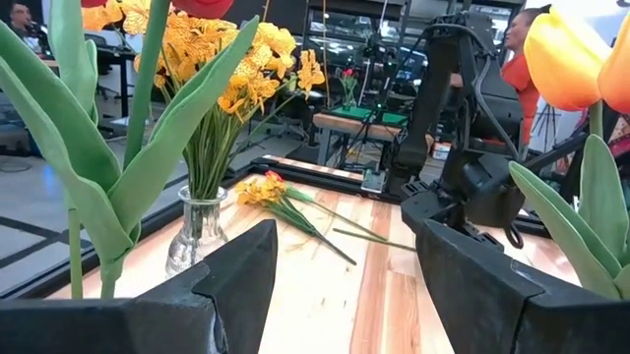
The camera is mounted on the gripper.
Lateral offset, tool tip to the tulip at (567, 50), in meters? 0.099 m right, more or less.
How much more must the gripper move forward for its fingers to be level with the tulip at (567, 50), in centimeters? Still 5.3 cm.
